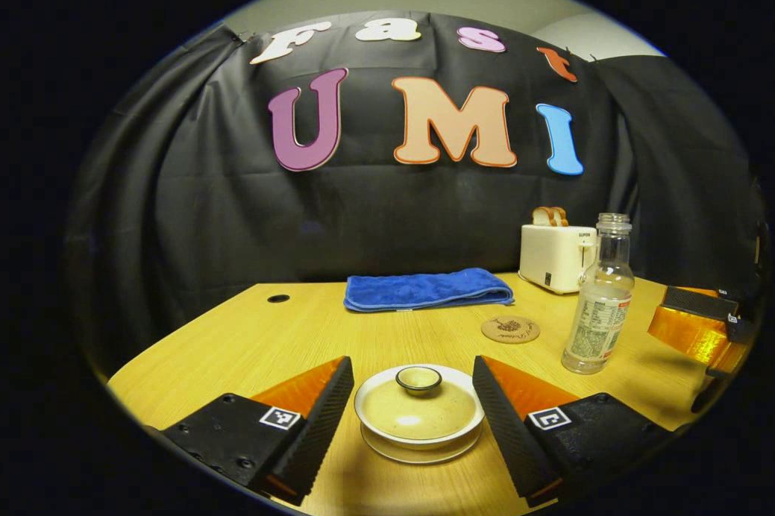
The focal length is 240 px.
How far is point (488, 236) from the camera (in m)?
0.652
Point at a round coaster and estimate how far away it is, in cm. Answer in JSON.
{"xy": [509, 329], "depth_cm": 33.7}
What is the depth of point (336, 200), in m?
0.596
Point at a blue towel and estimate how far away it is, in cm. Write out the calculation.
Pixel: (465, 288)
Edge pixels: (346, 294), (506, 285)
Apparent span = sqrt((506 - 346)**2 + (294 - 285)**2) = 160 px
True span ~ 34.4 cm
Distance from the camera = focal length * true span / apparent span = 240 * 34.4 / 160 = 51.6 cm
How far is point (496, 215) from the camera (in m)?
0.635
